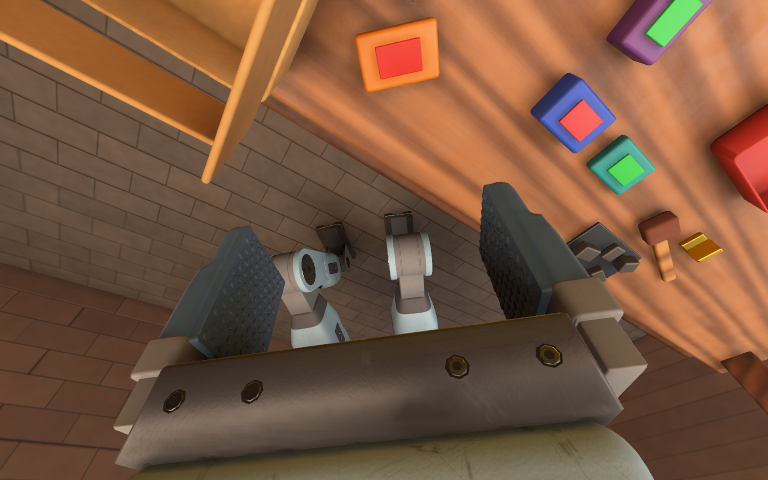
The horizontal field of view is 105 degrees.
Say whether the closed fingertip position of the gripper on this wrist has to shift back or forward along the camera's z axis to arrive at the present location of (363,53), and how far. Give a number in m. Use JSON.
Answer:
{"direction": "forward", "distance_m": 0.124}

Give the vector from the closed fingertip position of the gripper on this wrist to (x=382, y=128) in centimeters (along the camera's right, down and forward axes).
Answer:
(0.4, -11.8, 18.3)

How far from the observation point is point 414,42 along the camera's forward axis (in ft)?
0.814

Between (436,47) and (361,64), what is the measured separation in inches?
2.61

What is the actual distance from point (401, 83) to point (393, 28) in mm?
42

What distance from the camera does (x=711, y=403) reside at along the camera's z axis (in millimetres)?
1754

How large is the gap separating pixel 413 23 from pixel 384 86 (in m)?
0.053

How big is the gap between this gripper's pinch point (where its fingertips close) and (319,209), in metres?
1.170

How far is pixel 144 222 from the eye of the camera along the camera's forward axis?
49.90 inches

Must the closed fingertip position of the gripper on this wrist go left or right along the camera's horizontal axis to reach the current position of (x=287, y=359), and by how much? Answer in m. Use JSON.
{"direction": "left", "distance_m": 0.016}

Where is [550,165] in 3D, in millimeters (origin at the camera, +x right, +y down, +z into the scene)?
(198, -89, 353)

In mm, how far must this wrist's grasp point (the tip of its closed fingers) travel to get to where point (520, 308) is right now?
65

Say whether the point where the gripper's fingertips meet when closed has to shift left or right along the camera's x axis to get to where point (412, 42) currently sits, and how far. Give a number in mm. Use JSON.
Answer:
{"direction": "right", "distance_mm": 29}

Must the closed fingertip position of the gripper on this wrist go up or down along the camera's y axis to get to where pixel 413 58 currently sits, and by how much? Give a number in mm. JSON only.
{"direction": "up", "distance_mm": 156}

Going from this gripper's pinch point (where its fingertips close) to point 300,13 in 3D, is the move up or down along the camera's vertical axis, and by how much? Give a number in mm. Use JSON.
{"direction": "up", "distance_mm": 138}

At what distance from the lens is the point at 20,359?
4.039ft

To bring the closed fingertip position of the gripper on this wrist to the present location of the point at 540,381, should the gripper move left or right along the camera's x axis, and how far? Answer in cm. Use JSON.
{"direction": "right", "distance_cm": 3.4}

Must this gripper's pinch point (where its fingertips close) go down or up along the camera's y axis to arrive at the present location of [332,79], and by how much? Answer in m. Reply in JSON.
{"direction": "up", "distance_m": 0.152}

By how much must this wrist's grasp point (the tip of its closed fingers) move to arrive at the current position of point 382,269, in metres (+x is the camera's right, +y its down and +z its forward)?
(-0.002, 0.153, 1.405)

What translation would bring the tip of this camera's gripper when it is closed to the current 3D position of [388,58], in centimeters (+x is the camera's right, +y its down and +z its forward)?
(0.9, -15.6, 12.4)
